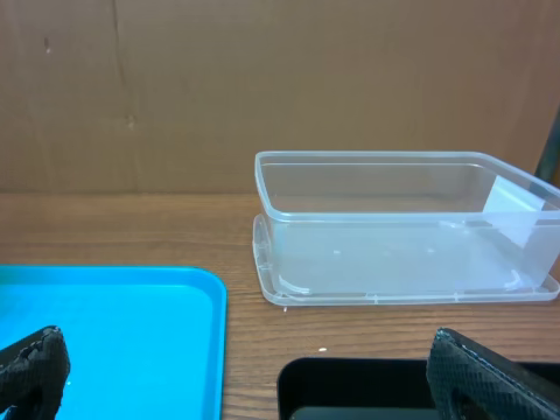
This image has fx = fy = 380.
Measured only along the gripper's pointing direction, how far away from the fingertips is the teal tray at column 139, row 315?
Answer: Roughly 21.9 centimeters.
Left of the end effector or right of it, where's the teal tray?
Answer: Left.
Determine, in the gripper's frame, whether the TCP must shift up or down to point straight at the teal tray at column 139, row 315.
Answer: Down.
